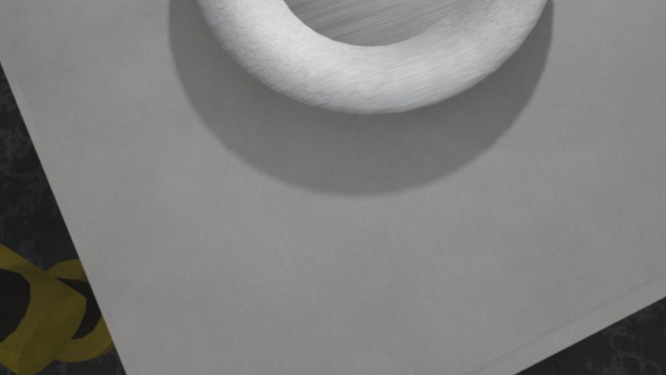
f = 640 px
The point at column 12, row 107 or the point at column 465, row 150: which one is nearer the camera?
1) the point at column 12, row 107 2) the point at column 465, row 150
2
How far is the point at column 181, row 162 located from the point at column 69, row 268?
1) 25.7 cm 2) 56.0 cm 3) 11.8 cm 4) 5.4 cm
2
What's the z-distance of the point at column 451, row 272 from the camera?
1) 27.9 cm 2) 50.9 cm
1
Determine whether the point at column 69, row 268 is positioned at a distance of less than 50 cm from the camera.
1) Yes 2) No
2
